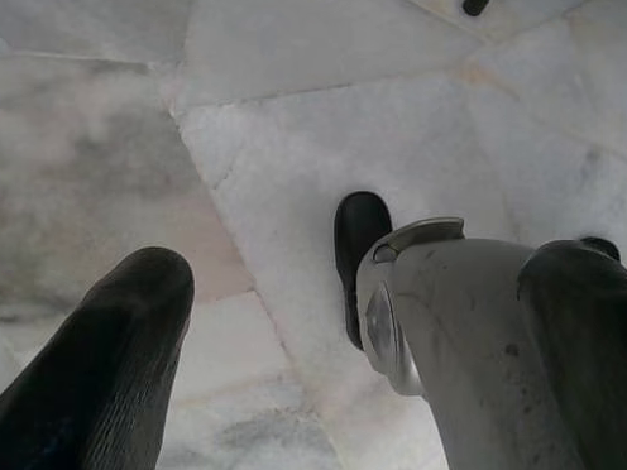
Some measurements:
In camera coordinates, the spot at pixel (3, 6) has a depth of 55 centimeters.
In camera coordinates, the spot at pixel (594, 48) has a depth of 56 centimeters.
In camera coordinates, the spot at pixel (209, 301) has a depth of 59 centimeters.
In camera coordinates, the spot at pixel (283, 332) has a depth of 59 centimeters.
